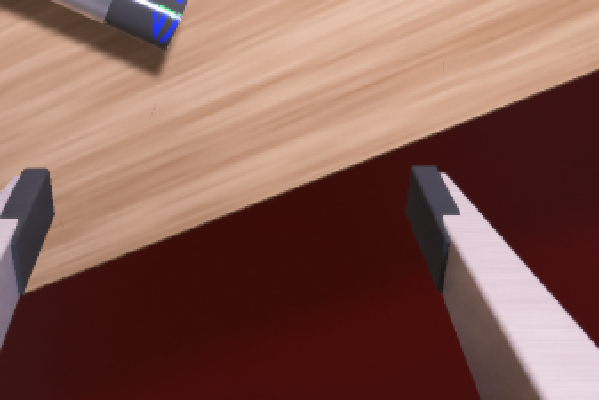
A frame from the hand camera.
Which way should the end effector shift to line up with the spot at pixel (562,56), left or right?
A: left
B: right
B
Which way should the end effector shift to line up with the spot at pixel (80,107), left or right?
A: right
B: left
B
